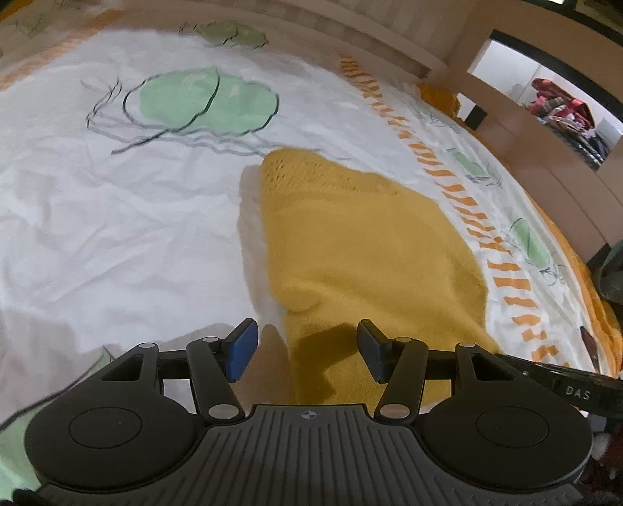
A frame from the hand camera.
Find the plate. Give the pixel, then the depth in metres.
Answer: Not in this picture.
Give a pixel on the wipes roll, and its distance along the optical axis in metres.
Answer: Can't see any wipes roll.
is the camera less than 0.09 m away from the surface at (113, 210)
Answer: Nope.
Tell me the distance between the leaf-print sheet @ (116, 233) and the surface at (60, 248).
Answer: 0.046 m.
